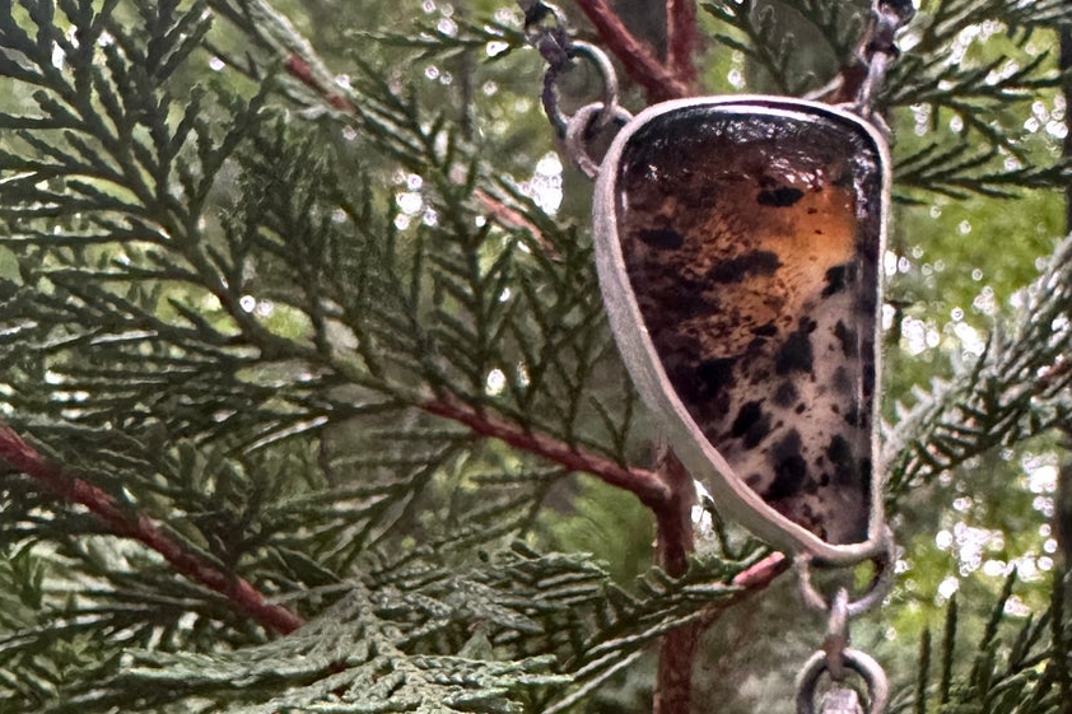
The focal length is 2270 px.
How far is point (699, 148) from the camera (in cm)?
14.4
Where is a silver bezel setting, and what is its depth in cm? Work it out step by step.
Pixel: (648, 354)
Edge pixels: (677, 99), (786, 551)
Size in the image = √((786 - 677)² + (551 - 99)²) = 465 px
Physical size ≈ 2.9 cm
Depth = focal length · physical size / size in the image = 2270 · 2.9 / 465 = 14.2 cm
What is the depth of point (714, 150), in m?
0.144
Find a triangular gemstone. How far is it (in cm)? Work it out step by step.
Pixel: (754, 303)
Edge pixels: (714, 102), (807, 549)
Size in the image = √((807 - 714)² + (549 - 102)²) = 457 px
Physical size ≈ 2.9 cm
Depth = focal length · physical size / size in the image = 2270 · 2.9 / 457 = 14.4 cm
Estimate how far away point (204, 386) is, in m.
0.163
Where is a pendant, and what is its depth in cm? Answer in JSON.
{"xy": [805, 477], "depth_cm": 14.2}
